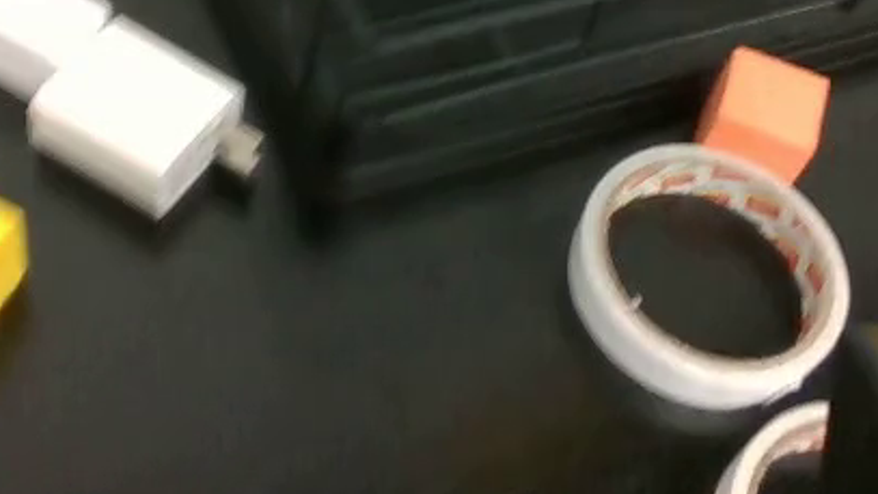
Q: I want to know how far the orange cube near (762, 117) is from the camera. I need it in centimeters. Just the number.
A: 48
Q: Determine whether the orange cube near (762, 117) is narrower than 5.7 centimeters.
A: yes
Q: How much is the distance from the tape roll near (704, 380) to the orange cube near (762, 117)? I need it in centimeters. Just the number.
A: 10
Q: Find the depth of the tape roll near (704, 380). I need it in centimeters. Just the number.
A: 43
